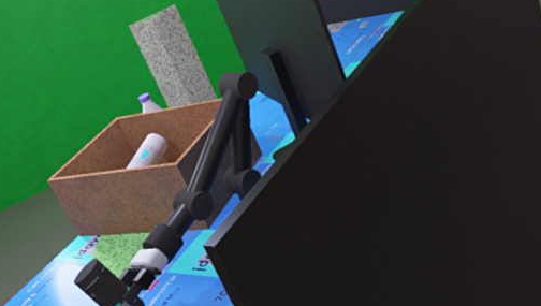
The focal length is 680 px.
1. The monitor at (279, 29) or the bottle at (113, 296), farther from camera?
The monitor
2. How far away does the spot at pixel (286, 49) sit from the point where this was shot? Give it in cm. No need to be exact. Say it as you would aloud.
One hundred forty-one centimetres
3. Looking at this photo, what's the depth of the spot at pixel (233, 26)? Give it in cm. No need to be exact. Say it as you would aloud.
One hundred sixty-eight centimetres
